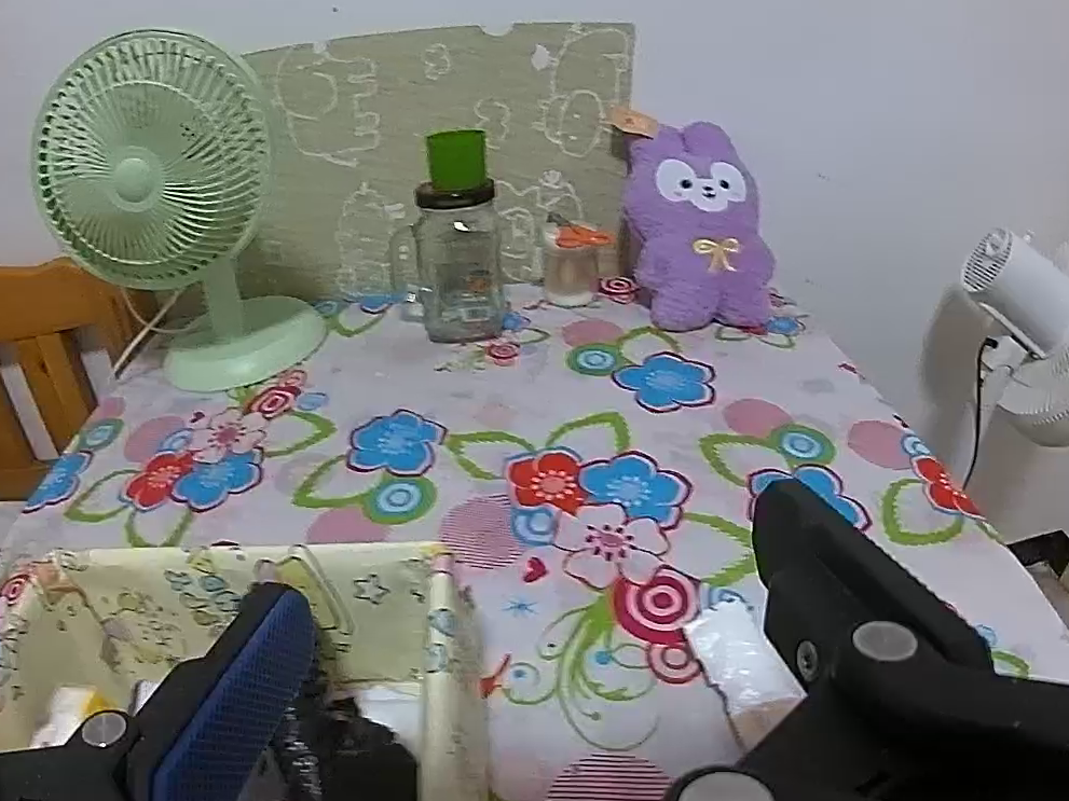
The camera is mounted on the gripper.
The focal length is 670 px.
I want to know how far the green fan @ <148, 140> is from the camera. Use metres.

0.377

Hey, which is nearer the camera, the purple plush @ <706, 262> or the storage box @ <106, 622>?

storage box

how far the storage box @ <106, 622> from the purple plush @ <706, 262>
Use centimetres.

54.0

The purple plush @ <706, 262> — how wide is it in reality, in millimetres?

120

